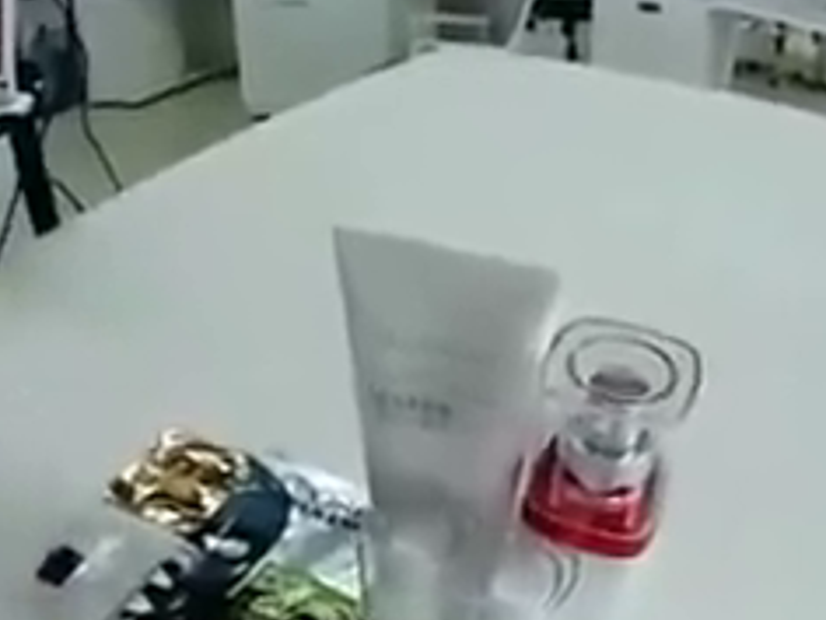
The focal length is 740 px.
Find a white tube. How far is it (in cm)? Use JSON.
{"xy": [446, 324], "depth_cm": 18.4}
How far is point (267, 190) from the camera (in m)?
0.681
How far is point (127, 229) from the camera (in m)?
0.639
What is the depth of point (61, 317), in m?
0.526
